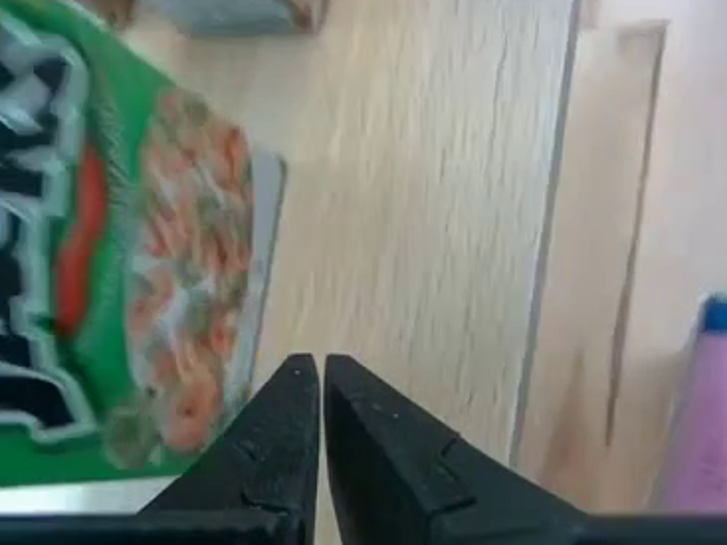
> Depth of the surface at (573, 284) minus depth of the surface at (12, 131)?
0.181 m
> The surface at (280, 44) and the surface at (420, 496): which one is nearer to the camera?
the surface at (420, 496)
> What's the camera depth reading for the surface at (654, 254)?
0.256 m
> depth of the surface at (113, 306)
0.104 m
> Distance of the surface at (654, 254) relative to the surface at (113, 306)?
0.213 m
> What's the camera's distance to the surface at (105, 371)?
0.102 m
